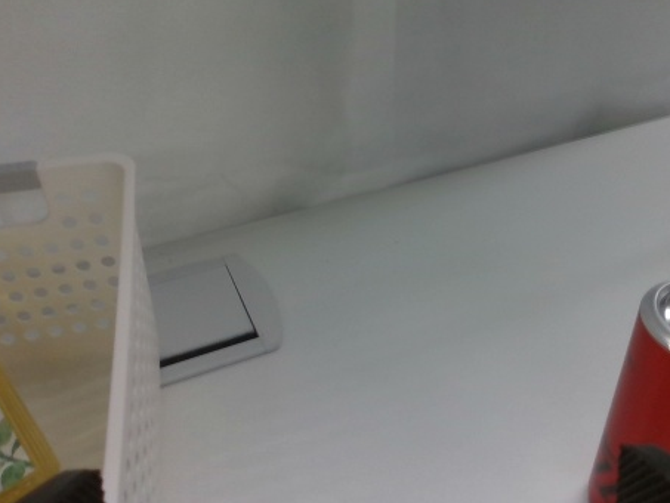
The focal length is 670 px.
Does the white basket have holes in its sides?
Yes, the white basket has rows of holes in its sides.
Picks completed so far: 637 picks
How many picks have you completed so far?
637 picks
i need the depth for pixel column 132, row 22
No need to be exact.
I'd estimate 18 inches.
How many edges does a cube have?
12 edges
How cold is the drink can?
I can't tell the can's temperature from a photo.
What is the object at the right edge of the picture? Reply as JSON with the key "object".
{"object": "red can"}
